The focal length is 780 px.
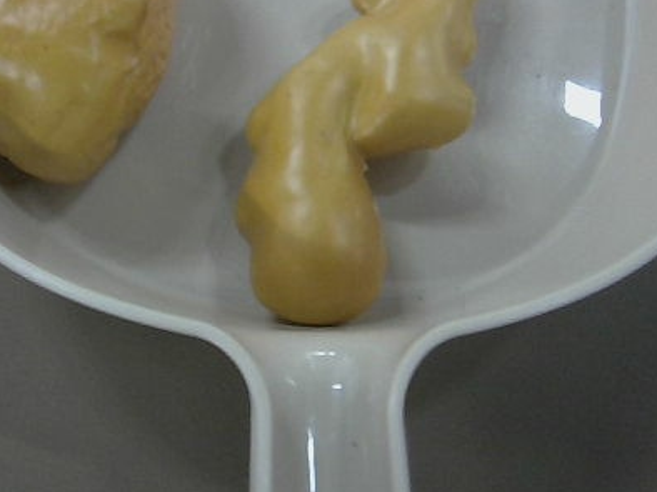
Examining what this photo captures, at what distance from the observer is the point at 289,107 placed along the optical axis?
0.195 metres

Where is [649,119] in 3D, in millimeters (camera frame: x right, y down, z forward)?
(94, -38, 236)

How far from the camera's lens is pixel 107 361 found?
217 millimetres

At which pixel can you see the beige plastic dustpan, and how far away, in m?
(599, 190), 0.234 m

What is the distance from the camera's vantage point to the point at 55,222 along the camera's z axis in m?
0.219

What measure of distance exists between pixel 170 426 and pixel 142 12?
0.111 meters

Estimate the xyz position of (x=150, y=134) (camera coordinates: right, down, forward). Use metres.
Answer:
(-0.053, -0.034, 0.229)

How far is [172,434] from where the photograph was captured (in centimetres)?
21.5

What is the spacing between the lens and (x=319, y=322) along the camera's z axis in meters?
0.198

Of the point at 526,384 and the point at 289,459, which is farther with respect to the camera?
the point at 526,384

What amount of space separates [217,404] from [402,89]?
10.0 cm

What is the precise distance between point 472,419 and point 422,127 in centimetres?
8.3

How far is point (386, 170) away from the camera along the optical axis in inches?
9.19

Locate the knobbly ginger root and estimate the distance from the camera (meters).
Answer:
(357,164), 0.198 meters

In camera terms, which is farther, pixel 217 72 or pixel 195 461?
pixel 217 72

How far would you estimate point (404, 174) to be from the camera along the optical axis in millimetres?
234

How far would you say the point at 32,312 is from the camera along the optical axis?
0.715 feet

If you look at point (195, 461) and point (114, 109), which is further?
point (195, 461)
